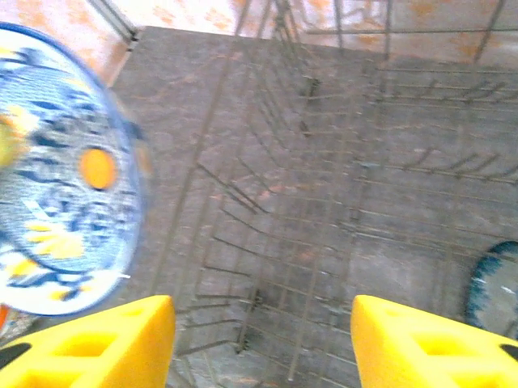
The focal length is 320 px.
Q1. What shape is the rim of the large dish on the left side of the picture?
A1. The rim is rounded.

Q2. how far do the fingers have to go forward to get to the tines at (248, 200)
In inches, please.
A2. About 14.5 in.

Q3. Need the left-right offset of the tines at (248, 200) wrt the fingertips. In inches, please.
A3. 0.8 in left.

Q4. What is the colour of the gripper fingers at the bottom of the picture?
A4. Bright yellow

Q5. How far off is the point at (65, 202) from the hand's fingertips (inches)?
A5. About 5.5 in.

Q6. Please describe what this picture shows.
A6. A wire rack with upright prongs stands on a grey surface, with a floral-patterned dish to the left, part of another dish at the right edge, and two gripper fingers at the bottom.

